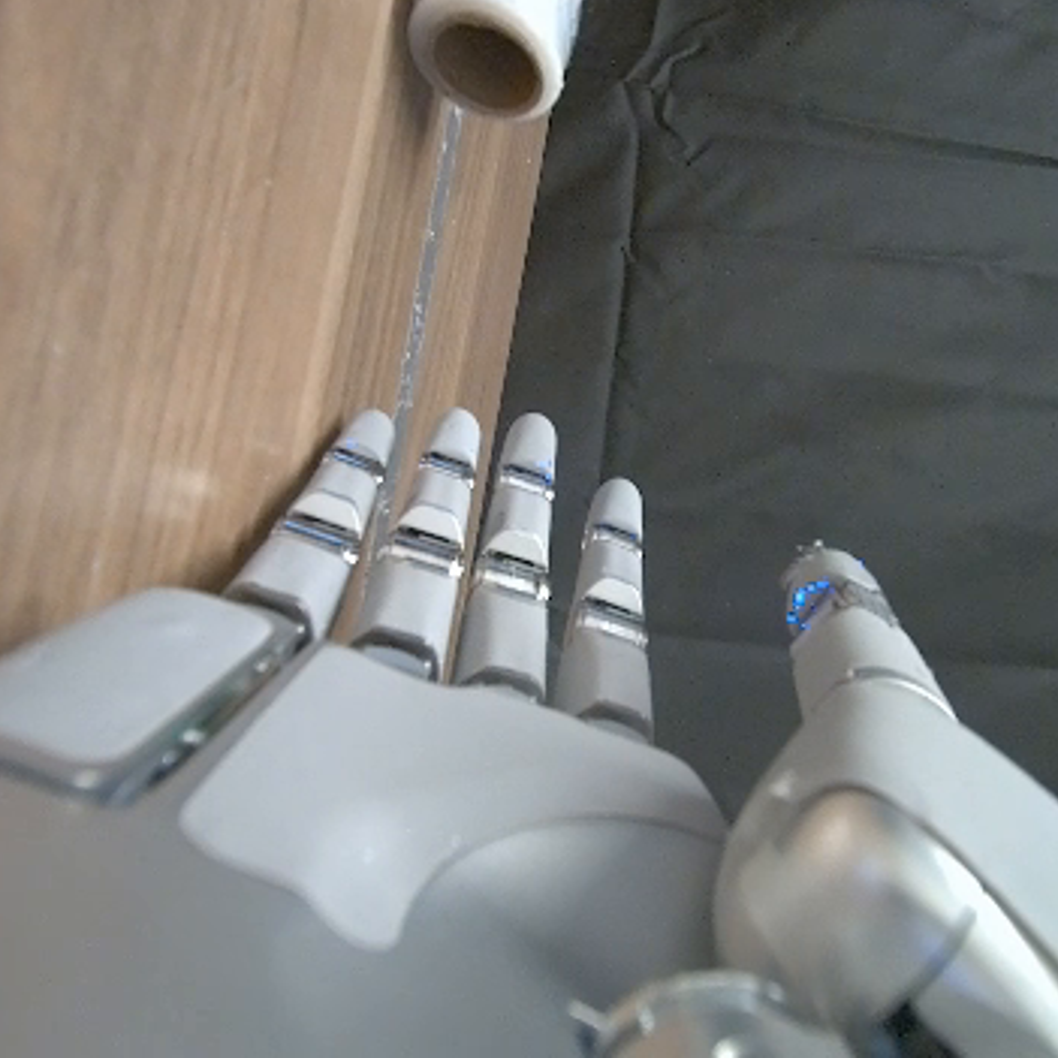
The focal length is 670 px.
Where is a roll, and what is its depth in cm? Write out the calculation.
Location: (492, 19)
Opposite edges: (411, 46), (571, 46)
Apparent span = 571 - 411 = 160 px
Actual span ≈ 4.5 cm
Distance from the camera = focal length × actual span / apparent span = 670 × 4.5 / 160 = 18.8 cm
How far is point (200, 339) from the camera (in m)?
0.118
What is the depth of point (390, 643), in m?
0.102
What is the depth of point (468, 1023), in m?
0.052
